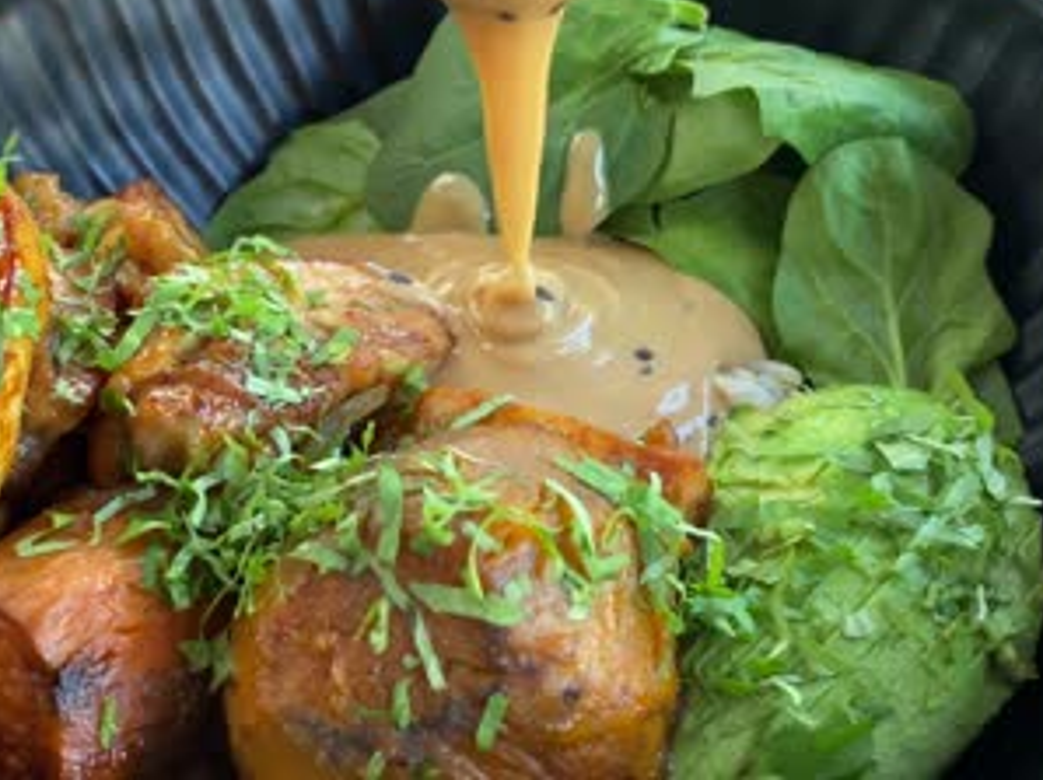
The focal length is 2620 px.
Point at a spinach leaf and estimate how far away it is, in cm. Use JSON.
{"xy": [831, 99], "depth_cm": 36.3}
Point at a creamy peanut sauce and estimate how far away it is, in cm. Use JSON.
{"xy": [579, 327], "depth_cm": 36.0}
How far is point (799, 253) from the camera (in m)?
0.365
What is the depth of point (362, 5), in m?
0.397
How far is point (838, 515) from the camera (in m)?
0.311
